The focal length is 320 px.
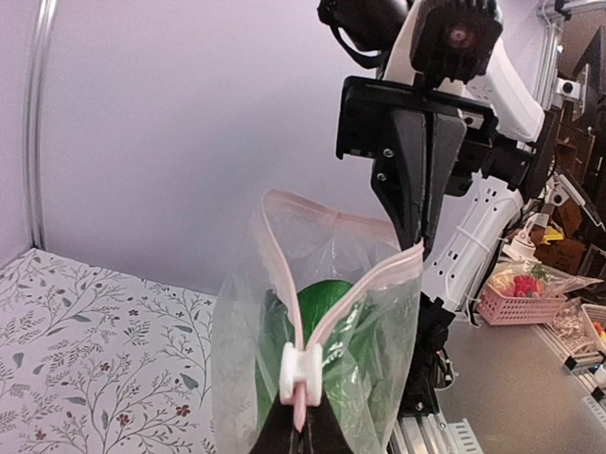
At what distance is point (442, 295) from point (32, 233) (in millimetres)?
814

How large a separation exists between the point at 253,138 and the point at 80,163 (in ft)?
1.18

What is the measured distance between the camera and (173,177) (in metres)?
0.56

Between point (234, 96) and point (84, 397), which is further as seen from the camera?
point (234, 96)

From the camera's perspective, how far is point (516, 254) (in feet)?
3.54

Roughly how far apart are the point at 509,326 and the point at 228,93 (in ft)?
2.66

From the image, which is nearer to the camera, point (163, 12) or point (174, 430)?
point (174, 430)

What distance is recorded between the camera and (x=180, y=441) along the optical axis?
0.29 meters

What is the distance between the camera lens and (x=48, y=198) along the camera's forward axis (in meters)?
0.56

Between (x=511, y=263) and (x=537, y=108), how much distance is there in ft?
1.60

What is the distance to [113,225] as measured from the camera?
1.928 ft

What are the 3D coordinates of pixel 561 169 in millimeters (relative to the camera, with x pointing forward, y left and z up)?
(499, -527, 107)

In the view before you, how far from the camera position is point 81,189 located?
558mm

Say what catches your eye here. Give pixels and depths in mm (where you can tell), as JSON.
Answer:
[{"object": "zipper", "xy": [353, 291]}, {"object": "white slider", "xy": [295, 372], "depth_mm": 77}]

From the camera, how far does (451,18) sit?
107 mm

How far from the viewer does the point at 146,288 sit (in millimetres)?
540

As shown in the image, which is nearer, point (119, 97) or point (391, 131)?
point (391, 131)

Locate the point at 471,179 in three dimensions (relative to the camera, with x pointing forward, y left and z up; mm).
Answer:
(201, -118, 30)
